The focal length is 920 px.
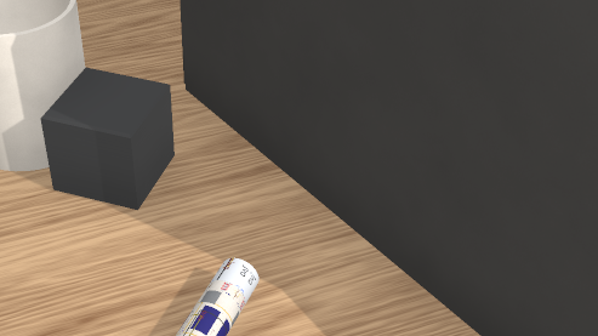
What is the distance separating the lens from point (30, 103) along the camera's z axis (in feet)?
1.715

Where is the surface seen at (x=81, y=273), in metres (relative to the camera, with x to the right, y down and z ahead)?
(-0.116, 0.056, 0.485)

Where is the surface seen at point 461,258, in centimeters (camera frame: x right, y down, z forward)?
(7.9, 4.5, 45.3)

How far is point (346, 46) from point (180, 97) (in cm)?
18.4

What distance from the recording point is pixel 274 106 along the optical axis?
540 millimetres

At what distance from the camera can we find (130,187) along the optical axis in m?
0.515

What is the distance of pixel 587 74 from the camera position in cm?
35.2

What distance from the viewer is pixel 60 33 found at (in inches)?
20.18

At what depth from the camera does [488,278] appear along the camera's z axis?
442mm

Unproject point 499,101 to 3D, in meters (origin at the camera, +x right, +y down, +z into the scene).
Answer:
(0.084, -0.028, 0.394)

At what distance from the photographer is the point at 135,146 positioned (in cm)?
50.0

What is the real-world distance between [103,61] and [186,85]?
7.0cm

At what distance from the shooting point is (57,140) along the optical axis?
0.509 metres

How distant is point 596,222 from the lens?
375 mm
